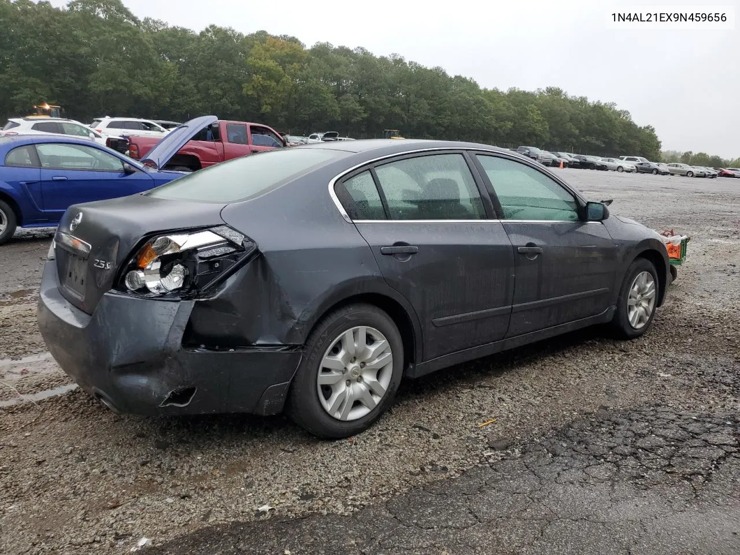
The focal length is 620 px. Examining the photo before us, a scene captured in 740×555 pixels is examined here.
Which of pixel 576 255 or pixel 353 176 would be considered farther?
pixel 576 255

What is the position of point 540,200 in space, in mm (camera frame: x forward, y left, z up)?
(4227, -1170, 529)

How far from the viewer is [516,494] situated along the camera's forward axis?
2688 mm

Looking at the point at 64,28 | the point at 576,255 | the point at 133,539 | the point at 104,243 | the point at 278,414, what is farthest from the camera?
the point at 64,28

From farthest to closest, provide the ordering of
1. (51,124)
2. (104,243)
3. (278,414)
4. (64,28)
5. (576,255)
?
(64,28) > (51,124) > (576,255) > (278,414) > (104,243)

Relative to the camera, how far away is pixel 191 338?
2.63 m

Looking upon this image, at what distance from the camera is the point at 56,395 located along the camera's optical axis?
142 inches

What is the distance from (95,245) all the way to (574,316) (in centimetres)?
312

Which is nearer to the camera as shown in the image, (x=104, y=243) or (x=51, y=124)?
(x=104, y=243)

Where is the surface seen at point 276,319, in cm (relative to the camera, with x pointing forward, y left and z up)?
(278, 42, -19)

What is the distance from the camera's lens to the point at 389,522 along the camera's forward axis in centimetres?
248

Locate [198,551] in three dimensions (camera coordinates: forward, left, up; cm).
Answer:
(229, 64, -102)

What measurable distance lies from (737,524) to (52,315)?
10.5 ft

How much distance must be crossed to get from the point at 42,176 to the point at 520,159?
271 inches

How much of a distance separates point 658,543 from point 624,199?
59.0ft

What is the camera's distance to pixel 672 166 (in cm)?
6500

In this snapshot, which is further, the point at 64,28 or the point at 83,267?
the point at 64,28

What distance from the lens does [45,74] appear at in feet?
183

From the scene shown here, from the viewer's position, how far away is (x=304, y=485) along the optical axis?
9.03ft

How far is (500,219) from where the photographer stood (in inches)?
151

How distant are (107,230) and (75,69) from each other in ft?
205

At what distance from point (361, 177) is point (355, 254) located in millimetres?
511

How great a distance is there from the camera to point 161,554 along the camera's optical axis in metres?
2.27
